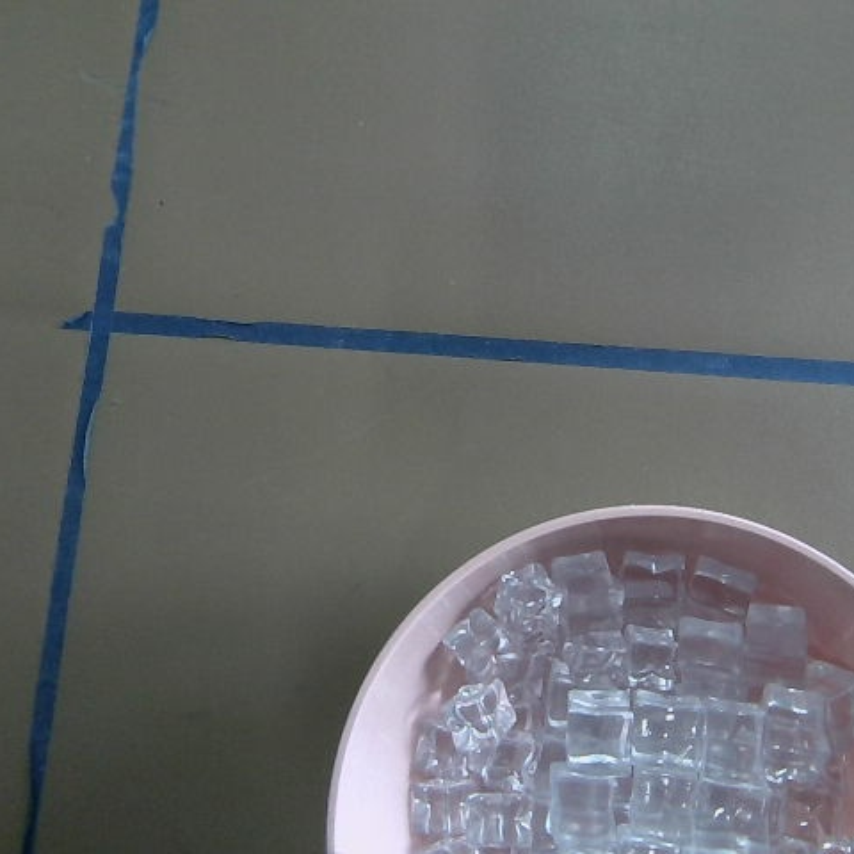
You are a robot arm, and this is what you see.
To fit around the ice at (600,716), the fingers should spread 2.2cm.
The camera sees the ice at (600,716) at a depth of 29.6cm.
